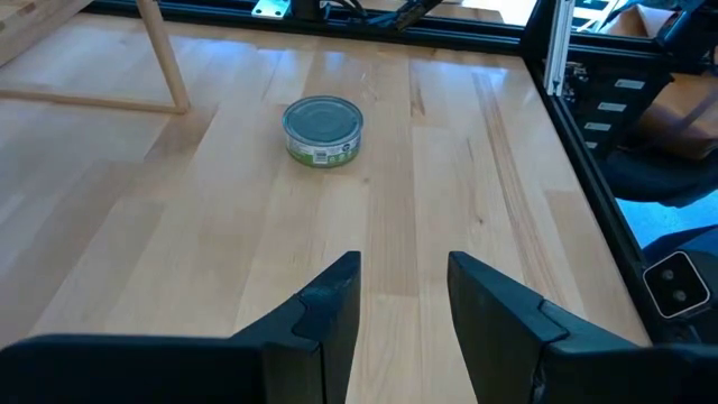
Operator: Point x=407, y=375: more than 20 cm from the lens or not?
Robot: Yep.
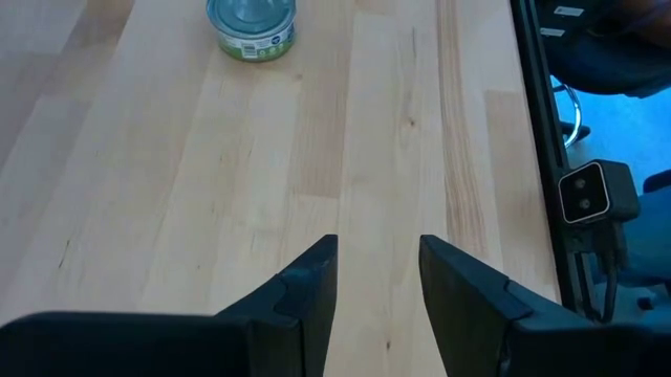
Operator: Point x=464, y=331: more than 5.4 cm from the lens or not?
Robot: Yep.
